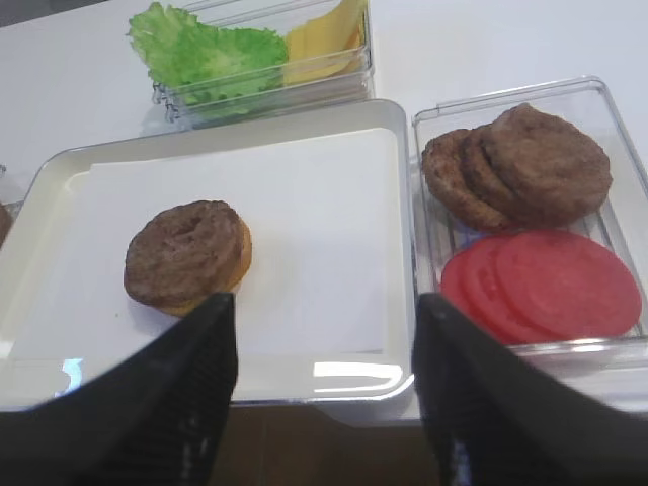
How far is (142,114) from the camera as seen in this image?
1.781ft

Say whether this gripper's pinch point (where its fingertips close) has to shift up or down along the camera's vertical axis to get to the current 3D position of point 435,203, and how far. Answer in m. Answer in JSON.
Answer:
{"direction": "up", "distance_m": 0.044}

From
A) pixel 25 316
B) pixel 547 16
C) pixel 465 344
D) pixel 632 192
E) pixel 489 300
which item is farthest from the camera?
pixel 547 16

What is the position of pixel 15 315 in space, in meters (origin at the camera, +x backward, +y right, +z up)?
(-0.427, -0.266, -0.075)

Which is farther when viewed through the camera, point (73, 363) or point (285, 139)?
point (285, 139)

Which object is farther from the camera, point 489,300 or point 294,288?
point 294,288

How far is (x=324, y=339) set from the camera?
34.3 cm

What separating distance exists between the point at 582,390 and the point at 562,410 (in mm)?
260

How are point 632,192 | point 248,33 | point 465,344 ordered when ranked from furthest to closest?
1. point 248,33
2. point 632,192
3. point 465,344

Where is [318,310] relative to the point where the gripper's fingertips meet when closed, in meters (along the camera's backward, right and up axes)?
(-0.234, -0.006, -0.035)

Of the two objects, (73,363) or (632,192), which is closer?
(632,192)

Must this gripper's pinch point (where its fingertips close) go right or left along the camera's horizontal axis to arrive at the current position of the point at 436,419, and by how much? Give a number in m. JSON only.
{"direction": "right", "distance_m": 0.023}

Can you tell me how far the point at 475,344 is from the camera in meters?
0.091

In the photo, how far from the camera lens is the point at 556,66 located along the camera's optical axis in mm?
433

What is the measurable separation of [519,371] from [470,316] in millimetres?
222

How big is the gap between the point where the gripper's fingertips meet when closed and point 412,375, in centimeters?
19.4

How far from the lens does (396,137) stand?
429 millimetres

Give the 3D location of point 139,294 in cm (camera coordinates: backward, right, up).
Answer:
(-35.4, -13.4, -4.7)

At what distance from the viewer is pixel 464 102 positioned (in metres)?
0.366

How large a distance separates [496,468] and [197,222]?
339 millimetres

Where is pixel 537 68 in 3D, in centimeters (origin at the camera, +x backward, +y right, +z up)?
(-43.7, 18.4, 14.0)

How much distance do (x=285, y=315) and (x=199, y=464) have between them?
0.881 ft

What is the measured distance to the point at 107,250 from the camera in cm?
44.1

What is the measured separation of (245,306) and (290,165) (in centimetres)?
13.8

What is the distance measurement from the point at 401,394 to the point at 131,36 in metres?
0.378

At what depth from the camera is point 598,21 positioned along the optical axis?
45.0 cm

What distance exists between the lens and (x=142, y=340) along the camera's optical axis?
1.244 ft
